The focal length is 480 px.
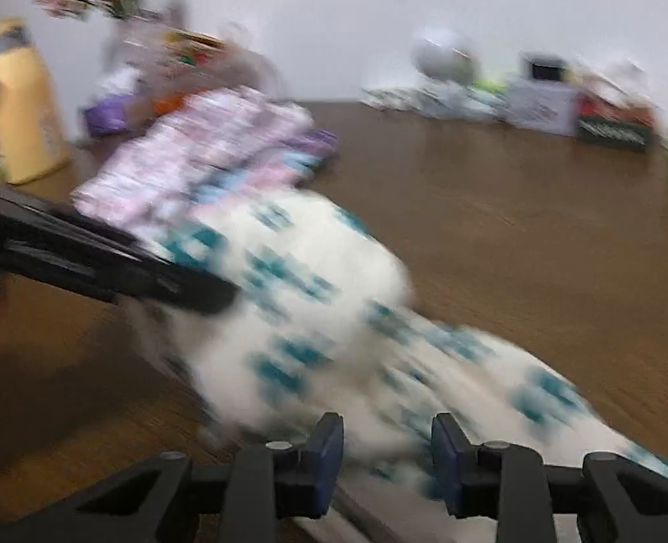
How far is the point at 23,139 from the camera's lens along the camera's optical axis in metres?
0.710

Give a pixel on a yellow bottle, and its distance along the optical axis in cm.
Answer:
(24, 126), 70.1 cm

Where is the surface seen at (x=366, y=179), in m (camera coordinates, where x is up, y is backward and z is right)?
(0.104, -0.535, 0.035)

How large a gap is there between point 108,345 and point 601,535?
1.242 ft

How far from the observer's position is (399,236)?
0.425 m

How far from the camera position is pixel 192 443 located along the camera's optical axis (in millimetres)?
271

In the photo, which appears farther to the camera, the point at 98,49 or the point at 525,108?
the point at 98,49

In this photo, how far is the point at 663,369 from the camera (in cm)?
25.4

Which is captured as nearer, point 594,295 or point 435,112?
point 594,295

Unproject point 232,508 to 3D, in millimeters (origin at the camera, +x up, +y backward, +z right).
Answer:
(-38, -70, -17)

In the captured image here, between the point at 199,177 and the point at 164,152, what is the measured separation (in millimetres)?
67

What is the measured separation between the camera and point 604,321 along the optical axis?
0.300 metres

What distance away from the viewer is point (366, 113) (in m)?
0.740

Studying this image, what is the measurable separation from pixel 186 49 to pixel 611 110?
711mm

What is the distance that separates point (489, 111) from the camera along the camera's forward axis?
0.639 meters

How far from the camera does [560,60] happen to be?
1.864 feet

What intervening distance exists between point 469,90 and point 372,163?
0.230 metres

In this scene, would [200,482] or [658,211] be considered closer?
[200,482]
